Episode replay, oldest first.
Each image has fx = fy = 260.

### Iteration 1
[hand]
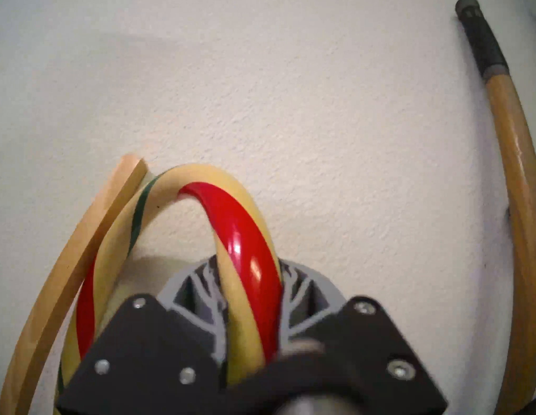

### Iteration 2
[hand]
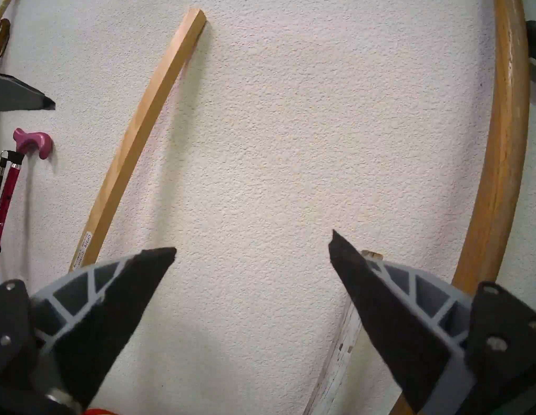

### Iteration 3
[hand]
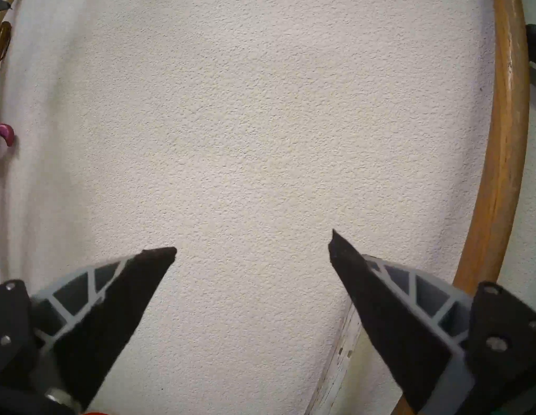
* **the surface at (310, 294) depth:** 30 centimetres
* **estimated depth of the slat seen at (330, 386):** 24 centimetres
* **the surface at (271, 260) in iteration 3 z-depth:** 30 centimetres
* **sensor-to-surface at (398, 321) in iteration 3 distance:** 7 centimetres
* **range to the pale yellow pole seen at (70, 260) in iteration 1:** 18 centimetres
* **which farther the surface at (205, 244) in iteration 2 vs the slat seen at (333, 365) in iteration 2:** the surface at (205, 244) in iteration 2
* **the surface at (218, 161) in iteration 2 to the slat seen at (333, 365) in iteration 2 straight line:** 25 centimetres
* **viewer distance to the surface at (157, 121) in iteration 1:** 25 centimetres
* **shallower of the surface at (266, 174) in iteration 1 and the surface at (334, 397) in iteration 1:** the surface at (334, 397) in iteration 1
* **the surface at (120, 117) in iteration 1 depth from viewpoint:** 25 centimetres
